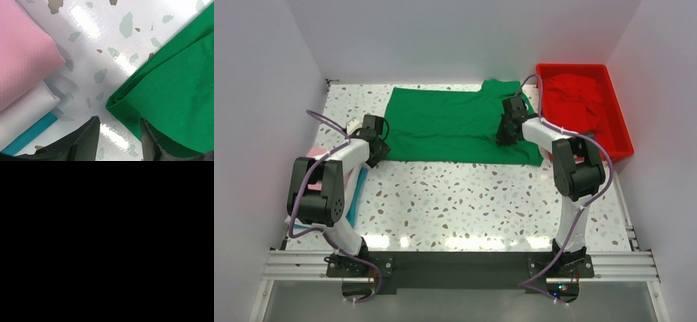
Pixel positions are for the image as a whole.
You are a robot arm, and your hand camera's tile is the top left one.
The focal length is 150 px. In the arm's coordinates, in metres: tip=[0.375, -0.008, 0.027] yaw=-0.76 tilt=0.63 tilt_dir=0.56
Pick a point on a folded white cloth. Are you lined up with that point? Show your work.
Folded white cloth: pixel (23, 113)
Spot straight below the gripper: (117, 116)
Gap right in the image: about -0.072 m
Gap up in the image: about 0.020 m
Image right, in the arm's axes = (cos(yaw), sin(yaw)) = (cos(-0.76), sin(-0.76)) = (0.725, -0.689)
Image up, in the arm's axes = (-sin(yaw), cos(yaw)) = (0.689, 0.725)
Move = gap right * image right + gap up * image up = -0.072 * (0.725, -0.689) + 0.020 * (0.689, 0.725) = (-0.038, 0.064) m
Target = tip + move = (0.375, -0.008) + (-0.038, 0.064) = (0.337, 0.056) m
Length of the move = sqrt((-0.038)^2 + 0.064^2) = 0.074 m
Lined up (within 0.02 m)? 0.074 >= 0.02, so no
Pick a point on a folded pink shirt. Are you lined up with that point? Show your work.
Folded pink shirt: pixel (23, 58)
Spot straight below the gripper: (117, 116)
Gap right in the image: about -0.062 m
Gap up in the image: about 0.058 m
Image right, in the arm's axes = (cos(yaw), sin(yaw)) = (cos(-0.76), sin(-0.76)) = (0.725, -0.689)
Image up, in the arm's axes = (-sin(yaw), cos(yaw)) = (0.689, 0.725)
Move = gap right * image right + gap up * image up = -0.062 * (0.725, -0.689) + 0.058 * (0.689, 0.725) = (-0.005, 0.085) m
Target = tip + move = (0.375, -0.008) + (-0.005, 0.085) = (0.370, 0.077) m
Length of the move = sqrt((-0.005)^2 + 0.085^2) = 0.085 m
Lined up (within 0.02 m)? 0.085 >= 0.02, so no
